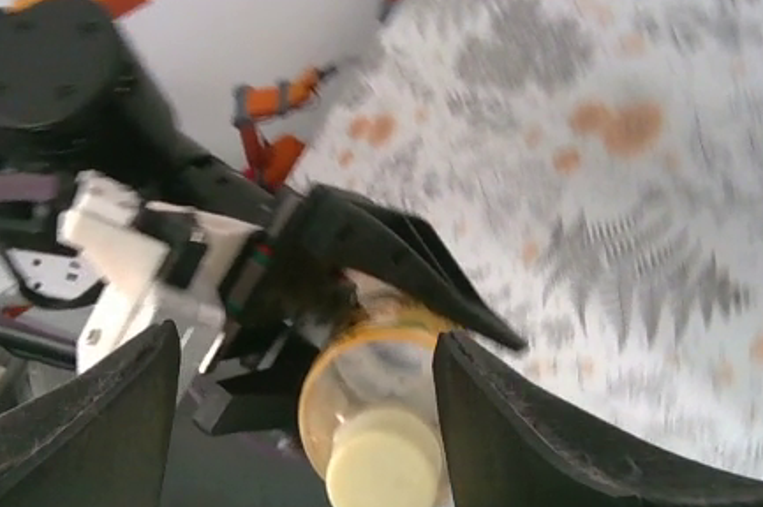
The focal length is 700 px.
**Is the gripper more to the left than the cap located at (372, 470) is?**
Yes

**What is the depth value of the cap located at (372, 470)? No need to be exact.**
Around 0.18 metres

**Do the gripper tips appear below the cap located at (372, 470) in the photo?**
No

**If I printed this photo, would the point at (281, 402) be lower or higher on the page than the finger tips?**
Lower

